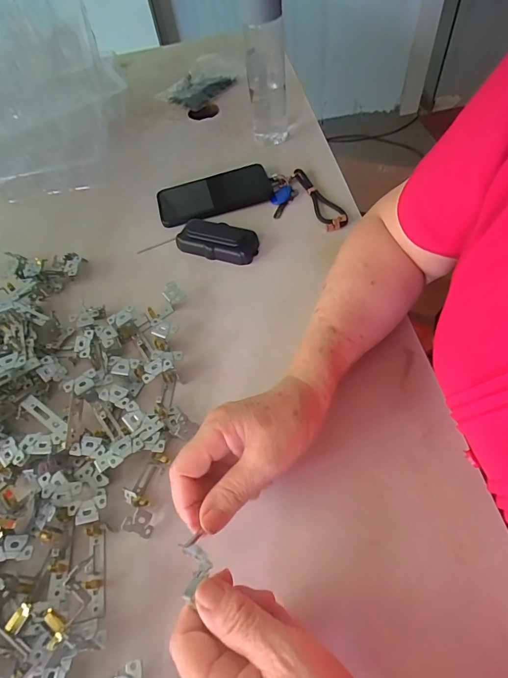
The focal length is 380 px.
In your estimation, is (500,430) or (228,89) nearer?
(500,430)

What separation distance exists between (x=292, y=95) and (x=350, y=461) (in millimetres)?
564

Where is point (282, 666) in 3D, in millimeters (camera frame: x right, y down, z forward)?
(15, 172, 199)

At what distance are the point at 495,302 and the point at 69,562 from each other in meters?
0.38

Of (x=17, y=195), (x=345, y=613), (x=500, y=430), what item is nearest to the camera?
(x=500, y=430)

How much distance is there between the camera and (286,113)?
0.62m

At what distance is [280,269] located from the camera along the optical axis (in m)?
0.48

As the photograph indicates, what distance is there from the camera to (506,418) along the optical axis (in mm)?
226

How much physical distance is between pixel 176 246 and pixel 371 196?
82.2 centimetres

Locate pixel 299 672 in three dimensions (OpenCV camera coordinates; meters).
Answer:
(0.024, 0.174, 0.197)

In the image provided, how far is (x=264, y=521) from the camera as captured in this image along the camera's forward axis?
1.060 ft

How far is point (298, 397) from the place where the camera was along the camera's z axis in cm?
29.5

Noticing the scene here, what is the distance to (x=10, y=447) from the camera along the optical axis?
36.0cm

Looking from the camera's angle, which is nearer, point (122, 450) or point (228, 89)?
point (122, 450)

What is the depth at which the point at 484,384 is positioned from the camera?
0.24m

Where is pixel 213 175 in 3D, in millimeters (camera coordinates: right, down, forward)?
(-64, -254, 588)

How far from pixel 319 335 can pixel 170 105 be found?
2.146 feet

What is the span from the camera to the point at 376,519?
31.7cm

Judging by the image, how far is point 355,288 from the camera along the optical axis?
360 mm

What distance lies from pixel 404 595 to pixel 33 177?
600 mm

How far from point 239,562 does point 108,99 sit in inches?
22.06

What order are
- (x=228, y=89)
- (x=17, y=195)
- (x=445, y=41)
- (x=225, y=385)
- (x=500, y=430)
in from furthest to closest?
(x=445, y=41) > (x=228, y=89) > (x=17, y=195) > (x=225, y=385) > (x=500, y=430)

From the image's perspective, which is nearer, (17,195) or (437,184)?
(437,184)
